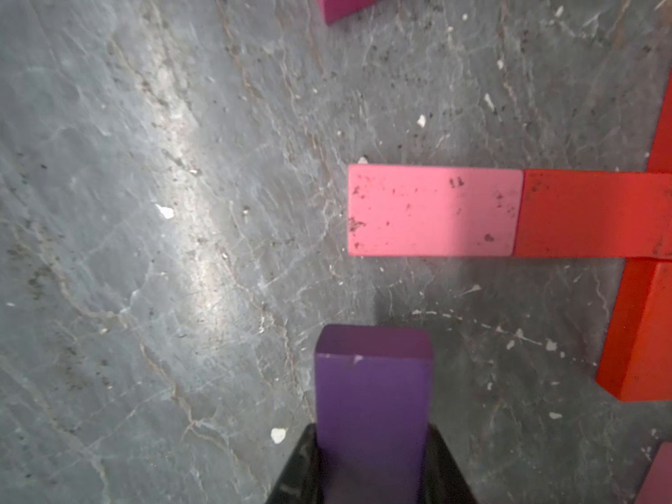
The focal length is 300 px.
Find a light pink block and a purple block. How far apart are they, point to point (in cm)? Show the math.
Light pink block: at (417, 210), depth ≈ 10.2 cm
Purple block: at (372, 362), depth ≈ 7.4 cm
Difference in the image plane ≈ 4.3 cm
Depth difference = 10.2 - 7.4 = 2.8 cm
Distance = √(difference in the image plane² + depth difference²) = √(4.3² + 2.8²) = 5.1 cm
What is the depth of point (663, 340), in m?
0.127
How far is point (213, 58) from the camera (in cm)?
9.7
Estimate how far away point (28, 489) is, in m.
0.128
